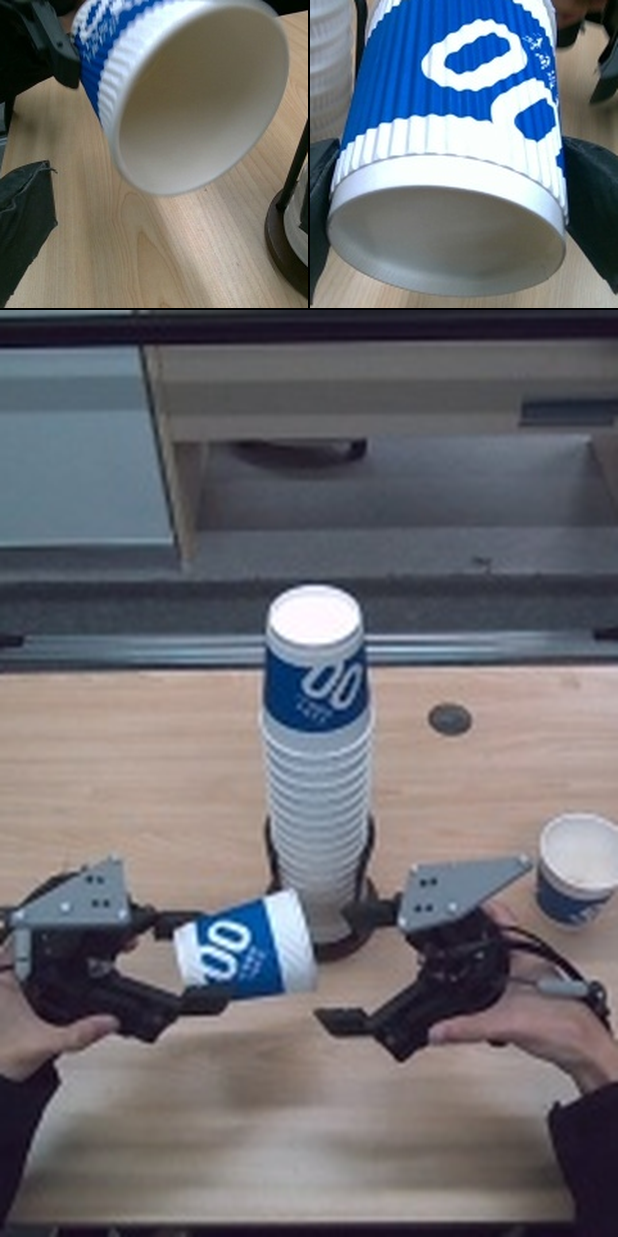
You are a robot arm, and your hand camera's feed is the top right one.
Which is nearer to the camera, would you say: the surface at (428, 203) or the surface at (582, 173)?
the surface at (428, 203)

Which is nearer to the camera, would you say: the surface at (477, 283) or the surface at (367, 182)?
the surface at (367, 182)

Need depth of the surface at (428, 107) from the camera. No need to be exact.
Roughly 3 inches from the viewpoint.

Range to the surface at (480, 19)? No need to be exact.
I'd estimate 3 inches.

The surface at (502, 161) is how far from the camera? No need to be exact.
Its depth is about 3 inches.

